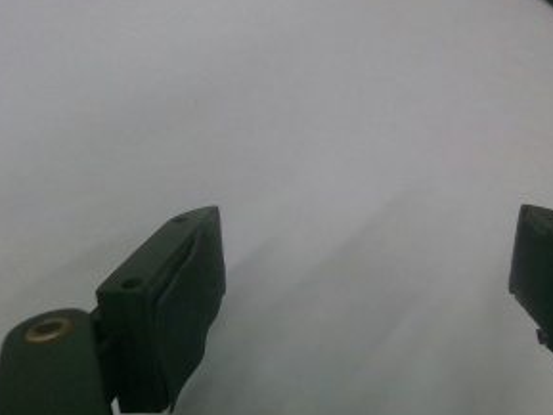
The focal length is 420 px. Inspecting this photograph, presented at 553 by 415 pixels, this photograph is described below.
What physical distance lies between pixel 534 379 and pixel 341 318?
0.060 metres

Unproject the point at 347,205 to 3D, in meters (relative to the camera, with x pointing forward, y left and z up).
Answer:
(0.136, -0.024, 0.001)

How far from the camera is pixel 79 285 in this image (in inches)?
4.64

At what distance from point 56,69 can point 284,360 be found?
0.125 m

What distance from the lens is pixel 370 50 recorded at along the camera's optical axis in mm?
174

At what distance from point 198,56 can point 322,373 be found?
122 millimetres

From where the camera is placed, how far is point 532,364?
0.377ft

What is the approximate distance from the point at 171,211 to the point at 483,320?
0.101 meters

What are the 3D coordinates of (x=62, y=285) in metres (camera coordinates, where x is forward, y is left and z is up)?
(0.118, 0.056, -0.021)

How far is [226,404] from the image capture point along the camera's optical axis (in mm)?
106

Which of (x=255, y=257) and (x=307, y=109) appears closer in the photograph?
(x=255, y=257)

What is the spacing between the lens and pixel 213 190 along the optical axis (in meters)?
0.135

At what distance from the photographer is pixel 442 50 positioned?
17.8cm

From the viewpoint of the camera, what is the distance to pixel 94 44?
0.160 meters

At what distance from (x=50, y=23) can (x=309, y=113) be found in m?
0.101

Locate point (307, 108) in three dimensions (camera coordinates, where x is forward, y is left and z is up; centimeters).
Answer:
(15.5, -1.2, 3.7)

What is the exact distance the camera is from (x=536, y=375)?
11.3cm

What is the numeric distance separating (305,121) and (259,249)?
53mm

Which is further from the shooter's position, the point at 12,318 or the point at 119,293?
the point at 12,318

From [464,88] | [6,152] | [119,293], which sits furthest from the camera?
[464,88]

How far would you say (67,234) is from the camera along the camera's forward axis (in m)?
0.125

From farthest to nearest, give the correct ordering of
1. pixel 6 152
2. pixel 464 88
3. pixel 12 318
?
1. pixel 464 88
2. pixel 6 152
3. pixel 12 318

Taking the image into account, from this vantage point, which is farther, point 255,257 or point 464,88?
point 464,88
